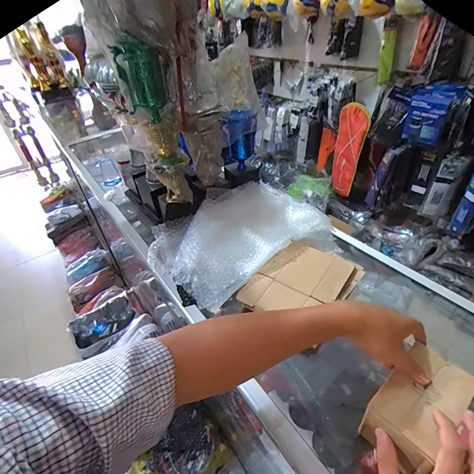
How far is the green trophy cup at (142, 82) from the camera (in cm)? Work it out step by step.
Endpoints: (125, 32), (154, 123)
Physical size ≈ 19.0 cm
Size in pixels = sqrt((154 - 125)^2 + (123 - 32)^2) = 96 px
Focal length ≈ 290 px
Depth = focal length * physical size / size in pixels = 290 * 19.0 / 96 = 57.4 cm
